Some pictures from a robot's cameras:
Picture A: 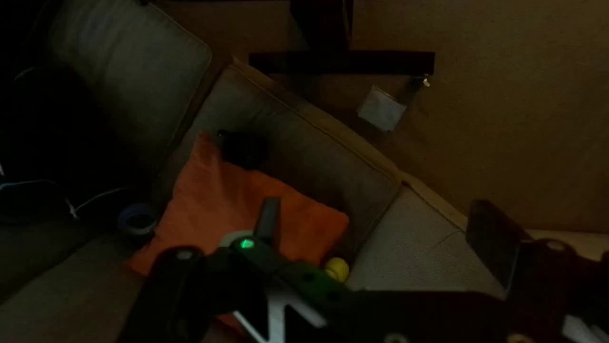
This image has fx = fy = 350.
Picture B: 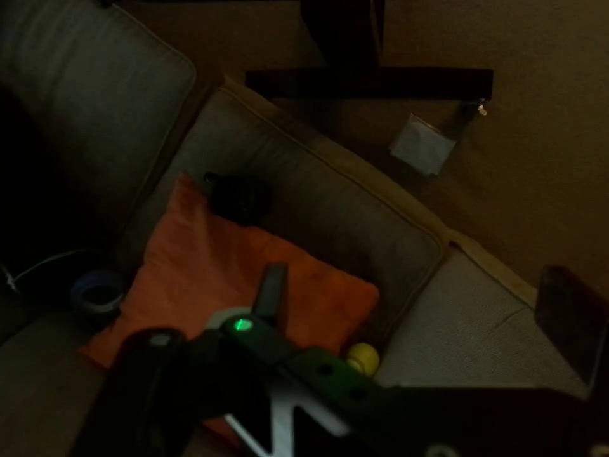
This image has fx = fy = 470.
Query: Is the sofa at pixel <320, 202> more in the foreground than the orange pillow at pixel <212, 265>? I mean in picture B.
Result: no
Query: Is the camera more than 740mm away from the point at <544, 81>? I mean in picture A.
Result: yes
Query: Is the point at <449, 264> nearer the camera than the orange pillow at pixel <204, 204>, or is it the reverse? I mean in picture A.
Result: The closer one is the point at <449, 264>.
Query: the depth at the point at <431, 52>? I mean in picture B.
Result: 1249mm.
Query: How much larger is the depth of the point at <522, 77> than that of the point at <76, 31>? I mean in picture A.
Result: The gap is 242mm.
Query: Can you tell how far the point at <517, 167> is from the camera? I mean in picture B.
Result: Somewhere near 1223mm.
